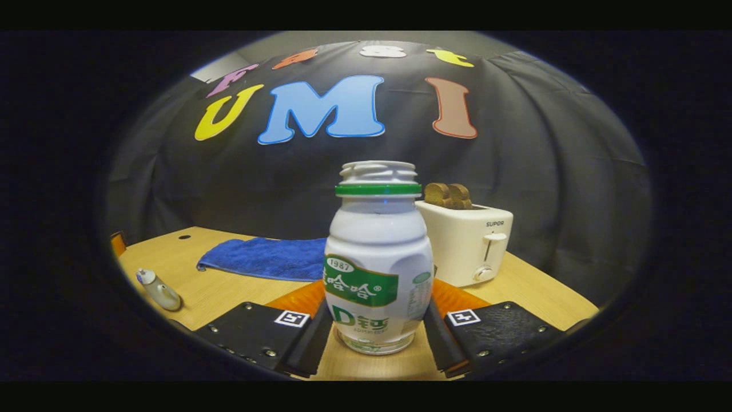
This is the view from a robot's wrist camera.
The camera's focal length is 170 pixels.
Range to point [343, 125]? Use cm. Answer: 37.3 centimetres
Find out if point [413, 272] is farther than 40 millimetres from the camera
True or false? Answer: true
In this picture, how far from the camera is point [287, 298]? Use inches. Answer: 3.6 inches
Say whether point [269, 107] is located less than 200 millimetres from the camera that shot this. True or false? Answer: false
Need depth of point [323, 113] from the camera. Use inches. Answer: 14.1 inches
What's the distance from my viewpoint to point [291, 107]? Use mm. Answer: 345 millimetres
